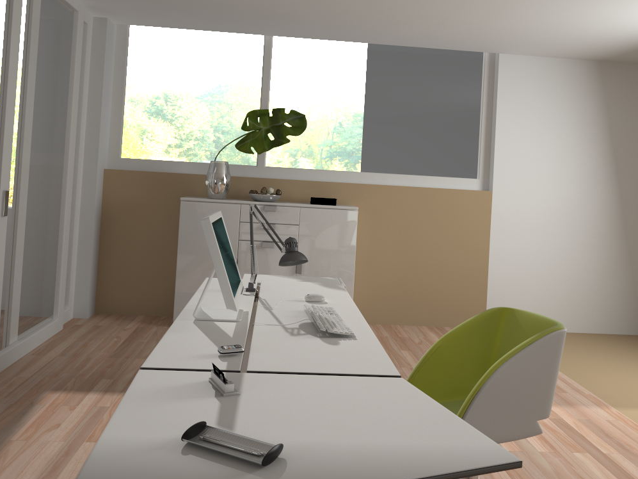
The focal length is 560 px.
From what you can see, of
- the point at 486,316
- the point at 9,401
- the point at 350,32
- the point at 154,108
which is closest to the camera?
the point at 486,316

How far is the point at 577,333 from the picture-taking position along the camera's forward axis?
5507 millimetres

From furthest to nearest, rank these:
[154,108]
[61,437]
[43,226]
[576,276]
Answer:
1. [576,276]
2. [154,108]
3. [43,226]
4. [61,437]

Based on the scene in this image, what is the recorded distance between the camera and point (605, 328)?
5.57 m

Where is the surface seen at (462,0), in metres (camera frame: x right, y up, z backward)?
(1.01, 1.67, -3.79)

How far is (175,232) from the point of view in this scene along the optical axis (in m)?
5.17

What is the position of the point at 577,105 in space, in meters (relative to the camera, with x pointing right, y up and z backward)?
(2.50, 1.29, -5.32)

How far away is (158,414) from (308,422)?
37cm

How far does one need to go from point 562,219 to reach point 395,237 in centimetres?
163

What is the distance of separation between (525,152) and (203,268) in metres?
3.18

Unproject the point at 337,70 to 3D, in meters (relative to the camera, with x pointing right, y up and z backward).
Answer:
(0.18, 1.61, -5.23)

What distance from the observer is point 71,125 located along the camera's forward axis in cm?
437

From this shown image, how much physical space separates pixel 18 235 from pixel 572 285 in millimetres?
4776

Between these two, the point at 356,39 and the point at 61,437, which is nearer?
the point at 61,437

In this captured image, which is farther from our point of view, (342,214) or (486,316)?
(342,214)

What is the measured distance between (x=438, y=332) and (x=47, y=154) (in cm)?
359

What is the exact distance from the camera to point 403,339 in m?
4.94

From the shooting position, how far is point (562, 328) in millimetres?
2132

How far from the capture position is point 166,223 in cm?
516

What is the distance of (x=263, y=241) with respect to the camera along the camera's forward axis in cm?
490

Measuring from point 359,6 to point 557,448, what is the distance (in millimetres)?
3111

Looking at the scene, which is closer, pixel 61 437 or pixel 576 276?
pixel 61 437

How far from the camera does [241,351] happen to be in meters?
1.92
